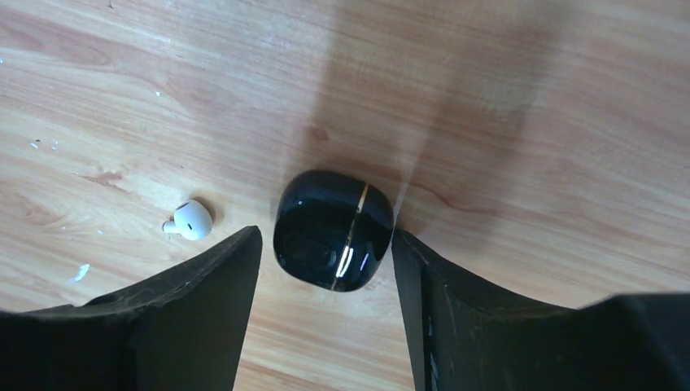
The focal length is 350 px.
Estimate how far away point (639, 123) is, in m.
0.104
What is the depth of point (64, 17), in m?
0.123
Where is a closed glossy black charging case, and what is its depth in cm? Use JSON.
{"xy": [334, 230], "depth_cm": 12.6}
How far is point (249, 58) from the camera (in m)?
0.117
